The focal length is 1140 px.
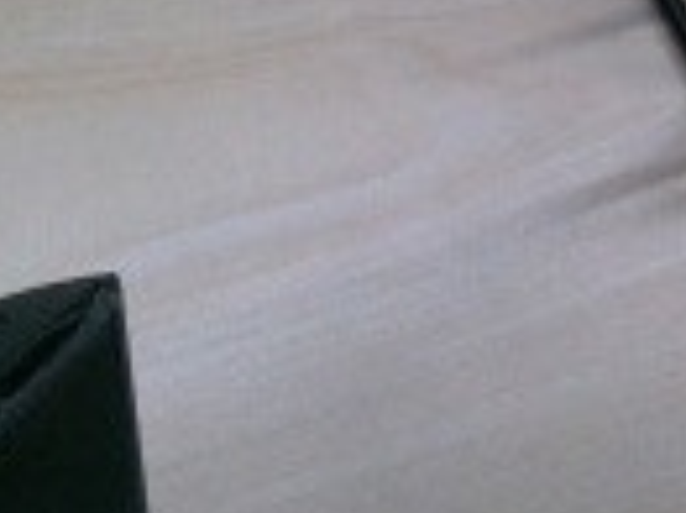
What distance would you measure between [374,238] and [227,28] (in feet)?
0.156

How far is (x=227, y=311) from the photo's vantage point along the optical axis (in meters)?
0.181

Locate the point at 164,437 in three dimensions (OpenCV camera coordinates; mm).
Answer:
(-25, 26, 174)

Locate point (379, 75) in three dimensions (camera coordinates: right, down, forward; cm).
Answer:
(0.7, -3.0, 19.4)

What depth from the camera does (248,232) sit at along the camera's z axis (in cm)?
18.6

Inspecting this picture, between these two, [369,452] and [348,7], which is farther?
[348,7]

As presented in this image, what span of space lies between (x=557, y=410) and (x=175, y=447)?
5.6 centimetres

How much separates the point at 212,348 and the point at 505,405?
0.147 feet

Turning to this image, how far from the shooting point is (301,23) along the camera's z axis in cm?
20.1

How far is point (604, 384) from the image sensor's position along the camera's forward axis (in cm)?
16.7

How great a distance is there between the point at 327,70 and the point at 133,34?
0.034 m

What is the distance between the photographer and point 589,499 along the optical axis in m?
0.161

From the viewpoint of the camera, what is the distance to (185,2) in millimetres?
206

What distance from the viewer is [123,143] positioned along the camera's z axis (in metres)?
0.195

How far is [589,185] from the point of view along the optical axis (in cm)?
18.1

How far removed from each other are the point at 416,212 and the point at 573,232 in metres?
0.025

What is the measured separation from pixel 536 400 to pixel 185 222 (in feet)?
0.204

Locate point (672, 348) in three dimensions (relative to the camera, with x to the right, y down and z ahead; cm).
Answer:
(5.0, 1.4, 16.8)

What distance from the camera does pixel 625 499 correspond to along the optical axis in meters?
0.160
